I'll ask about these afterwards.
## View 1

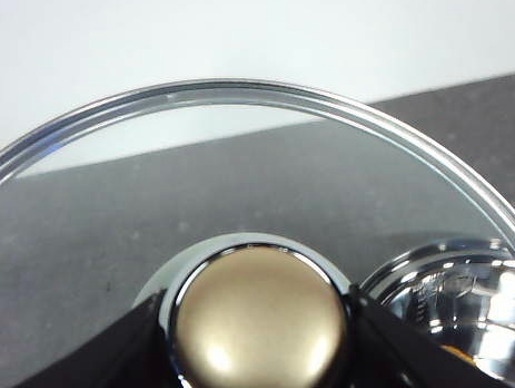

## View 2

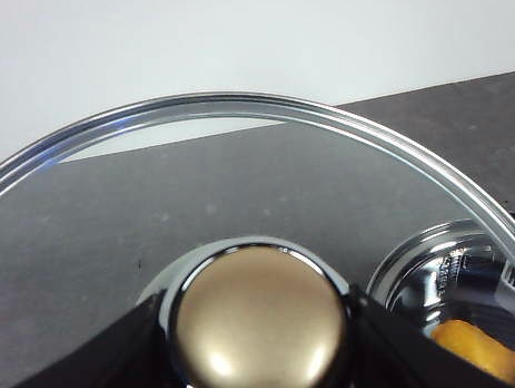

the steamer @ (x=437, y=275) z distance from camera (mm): 418
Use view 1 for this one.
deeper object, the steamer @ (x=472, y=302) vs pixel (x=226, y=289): steamer @ (x=472, y=302)
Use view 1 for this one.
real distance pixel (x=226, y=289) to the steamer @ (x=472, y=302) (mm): 364
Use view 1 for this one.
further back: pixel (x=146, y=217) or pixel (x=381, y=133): pixel (x=146, y=217)
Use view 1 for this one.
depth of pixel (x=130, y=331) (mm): 103
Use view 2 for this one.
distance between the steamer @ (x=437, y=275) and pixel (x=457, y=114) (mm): 439
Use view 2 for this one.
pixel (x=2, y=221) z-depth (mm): 765
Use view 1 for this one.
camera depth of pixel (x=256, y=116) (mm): 815
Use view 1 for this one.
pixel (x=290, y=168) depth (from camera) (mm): 745
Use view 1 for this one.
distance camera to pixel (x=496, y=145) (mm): 704
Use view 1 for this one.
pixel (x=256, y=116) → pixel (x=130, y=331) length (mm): 729
